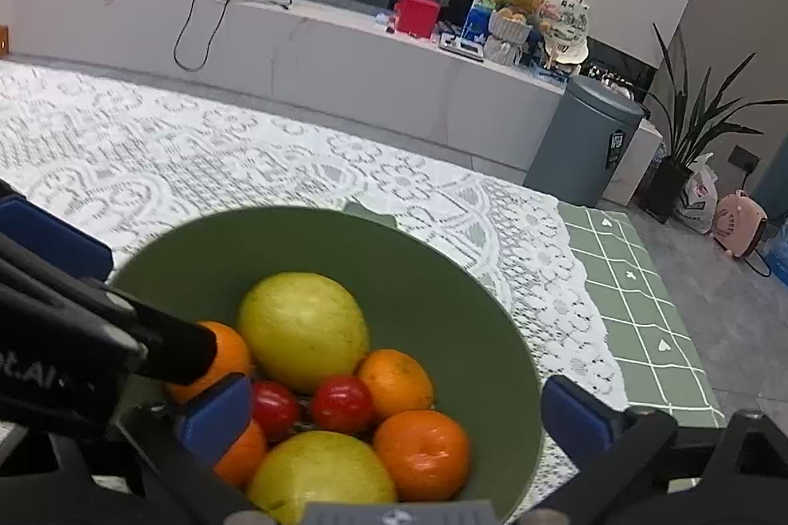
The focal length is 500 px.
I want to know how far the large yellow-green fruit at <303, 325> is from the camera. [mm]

238

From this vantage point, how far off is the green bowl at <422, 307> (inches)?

10.8

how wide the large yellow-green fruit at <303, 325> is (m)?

0.058

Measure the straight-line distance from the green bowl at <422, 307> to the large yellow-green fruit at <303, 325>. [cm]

7.0

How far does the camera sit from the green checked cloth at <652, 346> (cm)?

40.0

